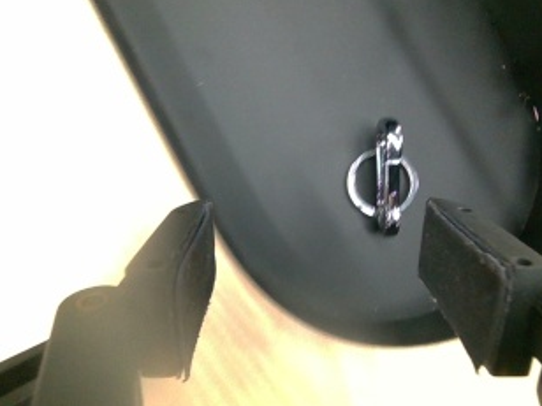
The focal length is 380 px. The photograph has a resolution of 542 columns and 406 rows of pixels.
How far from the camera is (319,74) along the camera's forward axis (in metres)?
0.168

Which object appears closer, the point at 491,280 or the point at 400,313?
the point at 491,280

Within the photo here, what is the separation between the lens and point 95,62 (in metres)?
0.166

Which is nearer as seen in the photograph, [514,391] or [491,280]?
[491,280]

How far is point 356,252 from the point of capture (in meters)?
0.169

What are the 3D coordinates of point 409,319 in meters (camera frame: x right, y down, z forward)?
(0.061, 0.051, 0.166)

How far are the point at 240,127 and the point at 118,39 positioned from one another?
0.210ft

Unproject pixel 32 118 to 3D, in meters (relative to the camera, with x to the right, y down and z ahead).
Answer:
(-0.101, -0.036, 0.165)

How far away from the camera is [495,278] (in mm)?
69

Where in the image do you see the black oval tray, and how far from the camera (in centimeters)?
(282, 99), 16.8 centimeters

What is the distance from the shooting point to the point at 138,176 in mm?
166

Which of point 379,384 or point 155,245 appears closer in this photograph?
point 155,245

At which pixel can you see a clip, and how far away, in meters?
(384,178), 0.166 meters

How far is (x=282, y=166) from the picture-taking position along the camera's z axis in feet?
0.550

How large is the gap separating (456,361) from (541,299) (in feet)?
0.405

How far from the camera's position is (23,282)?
0.164m

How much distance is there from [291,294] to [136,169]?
86 millimetres

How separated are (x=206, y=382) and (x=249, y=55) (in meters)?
0.144

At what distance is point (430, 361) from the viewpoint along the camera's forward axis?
171 millimetres
